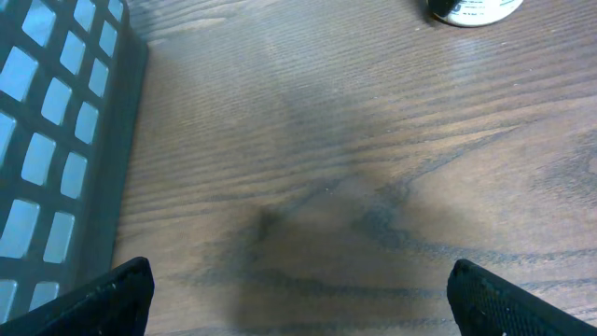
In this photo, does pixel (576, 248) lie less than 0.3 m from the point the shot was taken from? Yes.
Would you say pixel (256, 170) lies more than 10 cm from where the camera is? Yes.
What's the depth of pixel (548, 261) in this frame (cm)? 15.4 cm, roughly.
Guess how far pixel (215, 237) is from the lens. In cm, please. Maybe 19.8 cm.
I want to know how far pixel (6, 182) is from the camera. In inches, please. Maybe 5.4 in.
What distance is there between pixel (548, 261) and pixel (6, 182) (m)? That's roughly 0.266 m.
